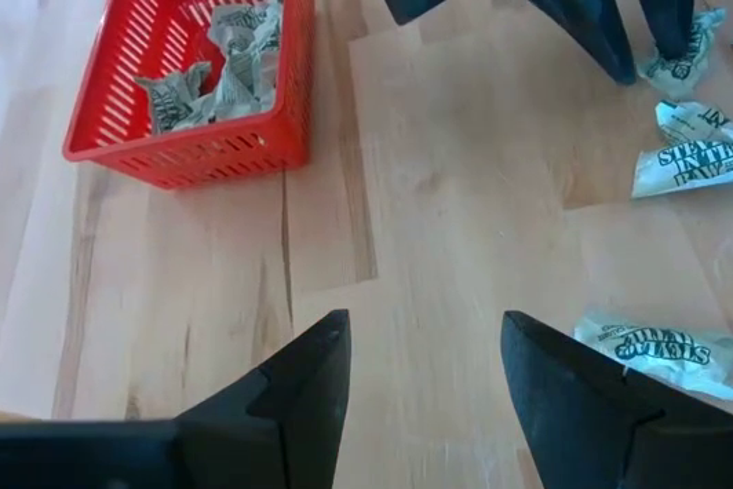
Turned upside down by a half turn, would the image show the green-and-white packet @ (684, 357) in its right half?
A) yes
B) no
B
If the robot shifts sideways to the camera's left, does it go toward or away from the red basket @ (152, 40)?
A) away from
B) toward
B
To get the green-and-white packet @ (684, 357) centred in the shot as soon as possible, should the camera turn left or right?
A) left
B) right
B
